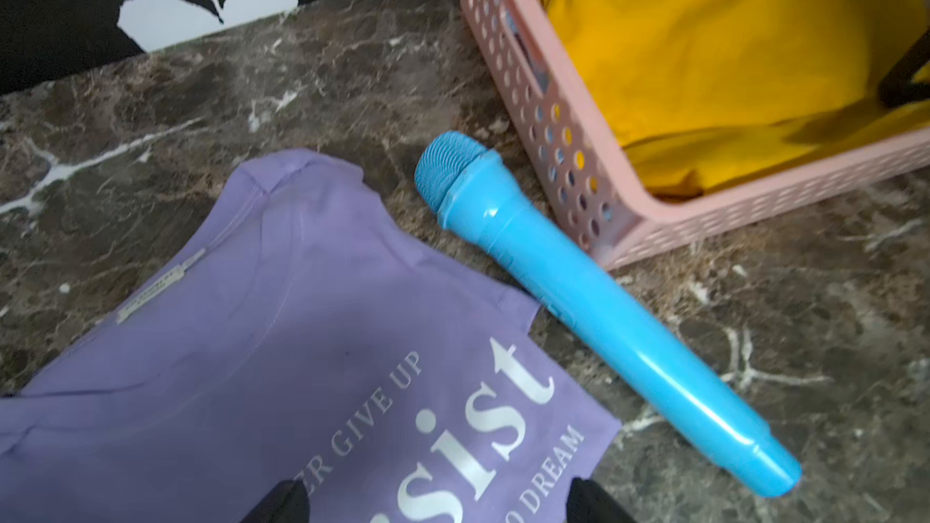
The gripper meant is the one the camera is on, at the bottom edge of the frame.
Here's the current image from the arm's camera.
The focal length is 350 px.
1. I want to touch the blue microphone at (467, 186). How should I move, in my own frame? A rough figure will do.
right by 0.02 m, up by 0.05 m, forward by 0.13 m
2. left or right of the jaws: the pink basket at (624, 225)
right
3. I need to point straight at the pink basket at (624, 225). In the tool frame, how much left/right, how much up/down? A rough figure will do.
right by 0.08 m, up by 0.04 m
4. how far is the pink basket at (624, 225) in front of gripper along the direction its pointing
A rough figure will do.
0.09 m
